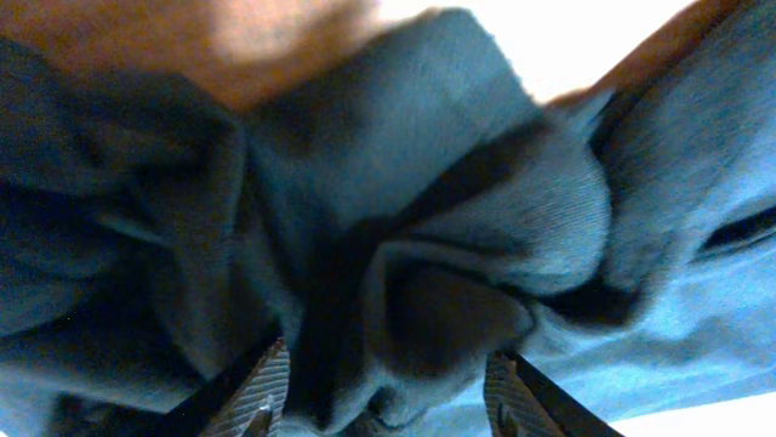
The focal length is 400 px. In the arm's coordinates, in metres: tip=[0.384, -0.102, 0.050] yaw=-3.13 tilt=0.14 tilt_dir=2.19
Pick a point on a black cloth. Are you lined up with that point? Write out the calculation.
Black cloth: at (383, 220)
Going straight down, the gripper lands at: (380, 292)
Error right in the picture ≈ 0.001 m
Error up in the picture ≈ 0.016 m
Picture right, in the arm's axes = (cos(yaw), sin(yaw)) = (cos(-3.13), sin(-3.13)) = (-1.000, -0.012)
Picture up, in the arm's axes = (-sin(yaw), cos(yaw)) = (0.012, -1.000)
Move = error right × picture right + error up × picture up = 0.001 × (-1.000, -0.012) + 0.016 × (0.012, -1.000) = (-0.001, -0.016) m
Goal = tip + move = (0.384, -0.102) + (-0.001, -0.016) = (0.383, -0.118) m
Distance to move = √((-0.001)² + (-0.016)²) = 0.016 m
Lined up (within 0.02 m)? 0.016 < 0.02, so yes
